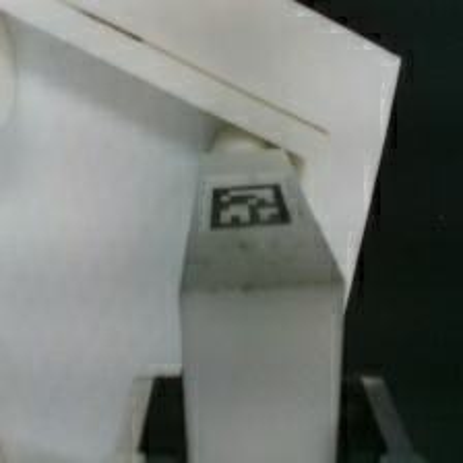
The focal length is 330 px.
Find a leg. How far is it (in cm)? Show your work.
Pixel: (257, 290)
Edges: (180, 301), (342, 301)
Span in the image = 342 − 180 = 162 px
True span ≈ 3.0 cm
Distance from the camera = focal length × true span / span in the image = 330 × 3.0 / 162 = 6.1 cm
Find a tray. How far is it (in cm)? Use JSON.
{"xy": [125, 228], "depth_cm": 15.7}
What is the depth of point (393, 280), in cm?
16.8
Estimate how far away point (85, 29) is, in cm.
11.6
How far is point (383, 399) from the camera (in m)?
0.078
